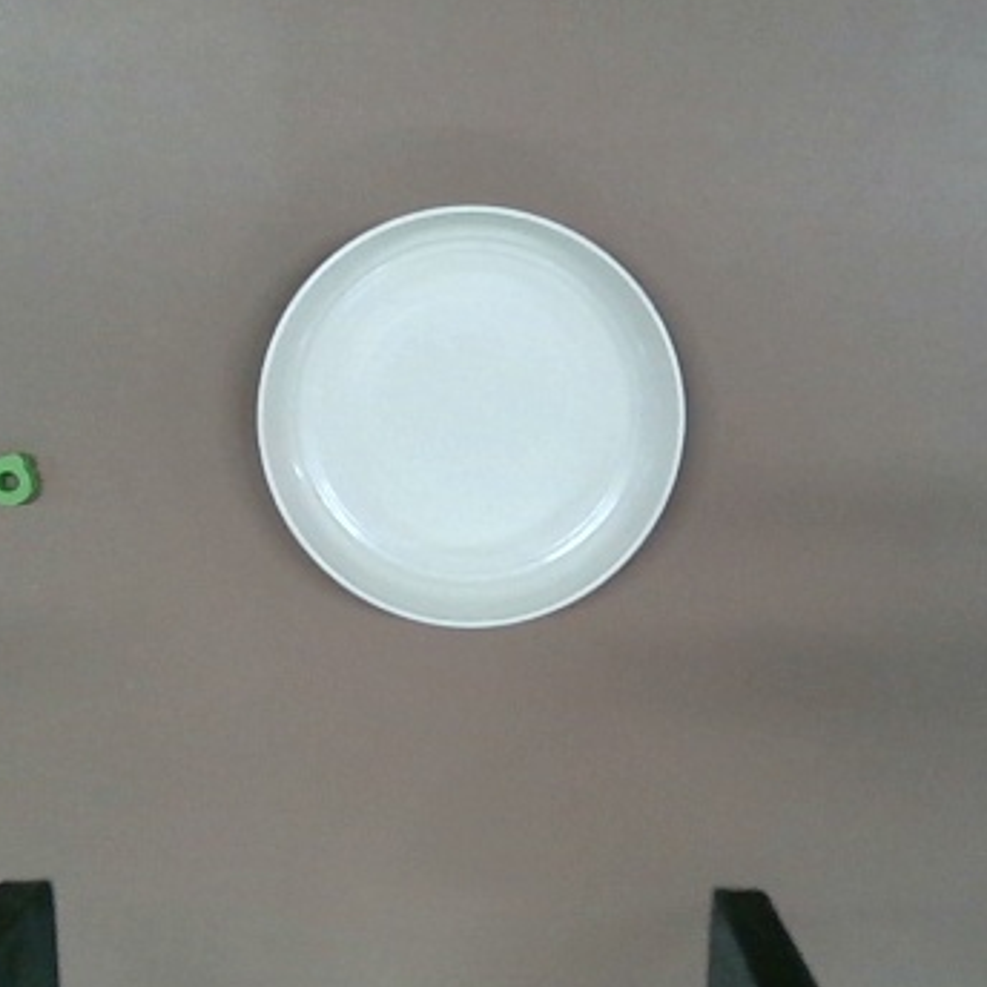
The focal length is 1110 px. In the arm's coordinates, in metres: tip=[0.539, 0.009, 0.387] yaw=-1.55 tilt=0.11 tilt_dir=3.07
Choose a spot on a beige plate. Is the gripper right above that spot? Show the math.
Beige plate: at (471, 414)
Going straight down, the gripper lands at: (443, 455)
Error right in the image ≈ 0.014 m
Error up in the image ≈ 0.020 m
Image right, in the arm's axes = (cos(yaw), sin(yaw)) = (cos(-1.55), sin(-1.55)) = (0.021, -1.000)
Image up, in the arm's axes = (-sin(yaw), cos(yaw)) = (1.000, 0.021)
Move = error right × image right + error up × image up = 0.014 × (0.021, -1.000) + 0.020 × (1.000, 0.021) = (0.020, -0.014) m
New position = tip + move = (0.539, 0.009) + (0.020, -0.014) = (0.559, -0.005) m
Distance to move = √(0.020² + (-0.014)²) = 0.024 m
Lined up (within 0.02 m)? 0.024 ≥ 0.02, so no
